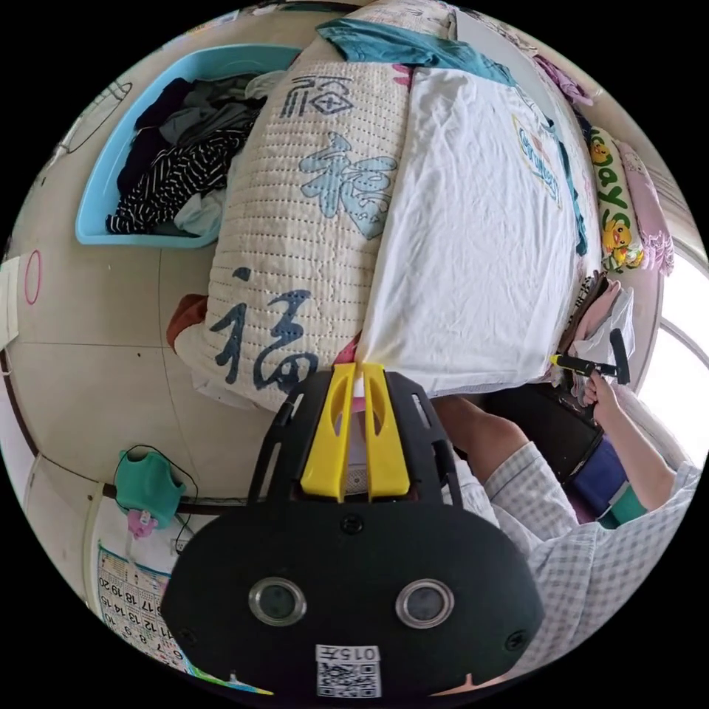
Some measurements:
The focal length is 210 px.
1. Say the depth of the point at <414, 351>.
The point at <414, 351> sits about 0.194 meters away.
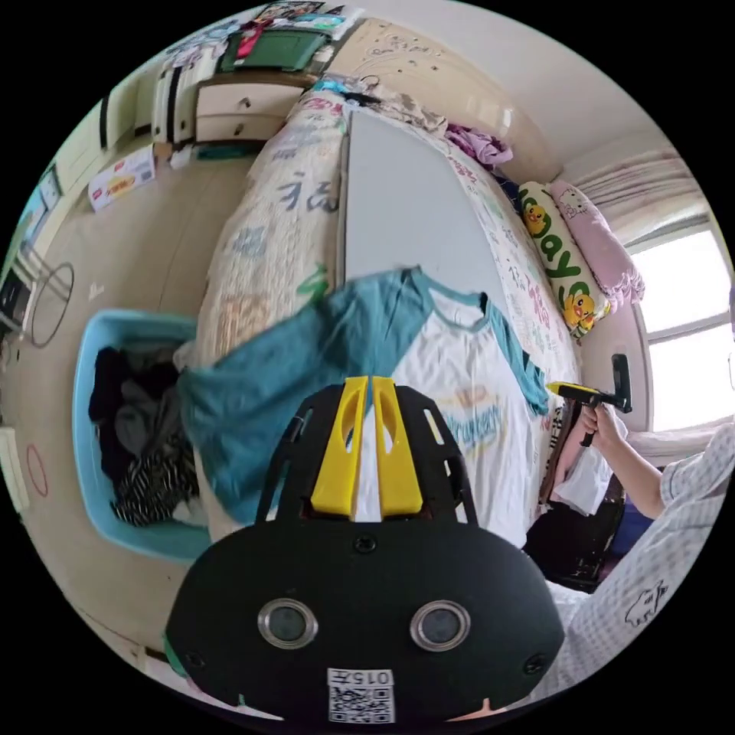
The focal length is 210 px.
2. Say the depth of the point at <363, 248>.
The point at <363, 248> sits about 0.295 meters away.
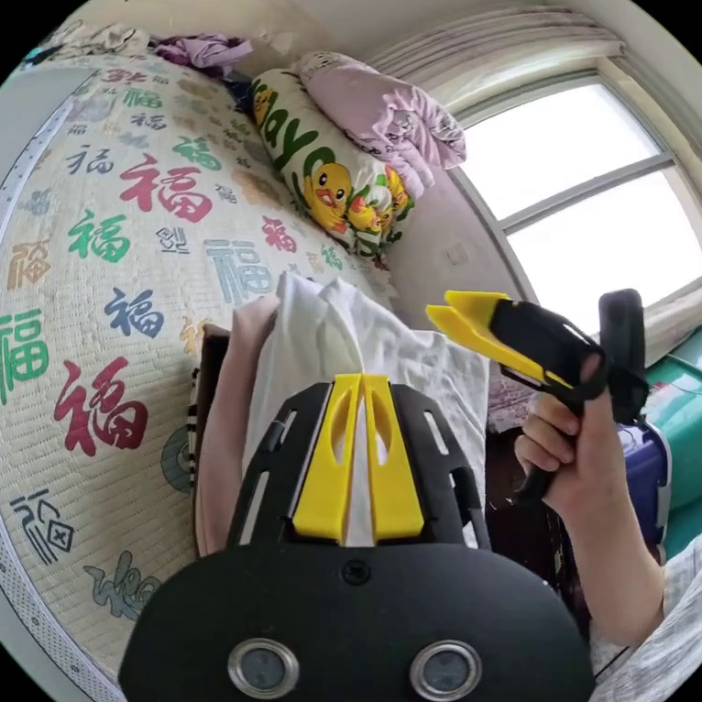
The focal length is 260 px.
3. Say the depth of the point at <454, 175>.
The point at <454, 175> sits about 1.070 meters away.
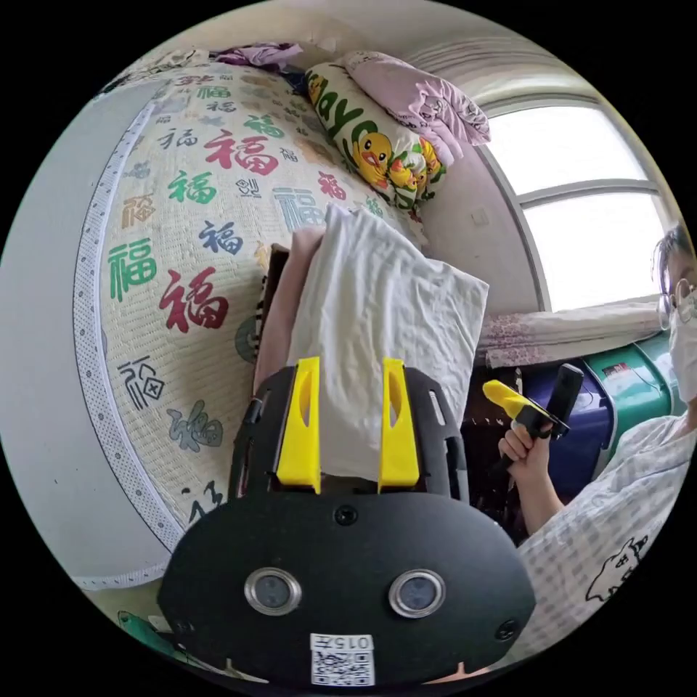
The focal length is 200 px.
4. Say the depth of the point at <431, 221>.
The point at <431, 221> sits about 1.009 meters away.
